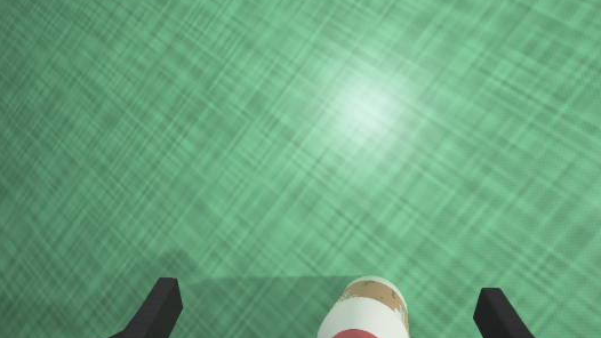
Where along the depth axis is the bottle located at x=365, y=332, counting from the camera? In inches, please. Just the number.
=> 5.3
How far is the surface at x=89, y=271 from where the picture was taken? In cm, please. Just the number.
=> 28.1
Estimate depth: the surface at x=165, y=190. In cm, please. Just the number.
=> 26.9
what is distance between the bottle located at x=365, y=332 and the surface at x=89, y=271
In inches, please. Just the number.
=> 9.9
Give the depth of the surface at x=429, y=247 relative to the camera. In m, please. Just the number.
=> 0.207
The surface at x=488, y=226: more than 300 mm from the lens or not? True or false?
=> False.
